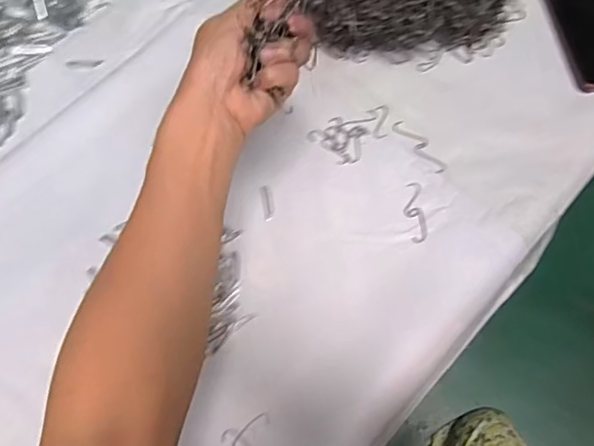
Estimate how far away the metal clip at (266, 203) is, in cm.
48.0
